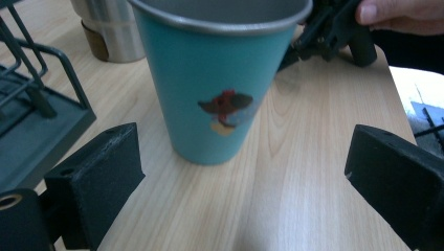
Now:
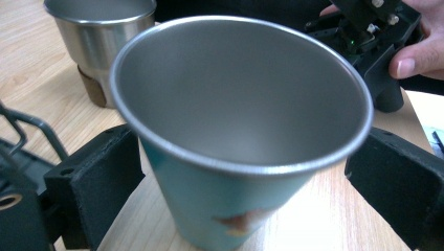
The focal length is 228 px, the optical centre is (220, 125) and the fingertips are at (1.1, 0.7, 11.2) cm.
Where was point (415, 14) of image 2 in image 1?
out of view
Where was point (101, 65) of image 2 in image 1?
[103, 18]
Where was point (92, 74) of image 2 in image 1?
[95, 27]
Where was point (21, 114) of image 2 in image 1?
[43, 46]
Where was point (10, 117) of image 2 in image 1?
[35, 47]
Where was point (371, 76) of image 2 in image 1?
[339, 23]
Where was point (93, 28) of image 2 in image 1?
out of view
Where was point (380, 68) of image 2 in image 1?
[347, 15]
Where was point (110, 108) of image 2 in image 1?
[112, 61]
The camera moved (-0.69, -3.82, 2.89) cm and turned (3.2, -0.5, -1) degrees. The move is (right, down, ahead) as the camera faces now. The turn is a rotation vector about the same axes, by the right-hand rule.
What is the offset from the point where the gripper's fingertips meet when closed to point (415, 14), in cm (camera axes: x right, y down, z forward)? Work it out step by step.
In image 1: out of view, so can't triangulate
Depth by eye ≈ 16.3 cm
Right of the camera = (x - centre x) × depth / focal length = (415 - 220) × 16.3 / 228 = 13.9 cm
Down from the camera = (y - centre y) × depth / focal length = (14 - 125) × 16.3 / 228 = -7.9 cm
Offset = (right, down, depth) - fingertips = (13.9, -7.9, 16.3) - (1.1, 0.7, 11.2) = (12.8, -8.6, 5.1) cm
If I closed now, would that point be between the fingertips? no
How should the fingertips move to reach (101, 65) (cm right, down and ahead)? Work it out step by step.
In image 1: (103, 18)
Lens distortion: small
Corrected for the turn = (103, 18) rotated by (-3.2, 0.5, 1) degrees = (110, 32)
Shift in y = 32 - 65 = -33 px
Pixels from centre = 32 - 125 = -93 px
Depth = (focal length × move down - pixels from centre × move ahead) / shift = (228 × (-3.82) - (-93) × 2.89) / (-33) = (-870.96 - (-268.77)) / (-33) = -602.19 / (-33) = 18.2 cm
Right of the camera ≈ -9.7 cm
Down from the camera ≈ -4.8 cm
Offset = (right, down, depth) - fingertips = (-9.7, -4.8, 18.2) - (1.1, 0.7, 11.2) = (-10.8, -5.5, 7.0) cm
If I closed now, would that point be between the fingertips? no
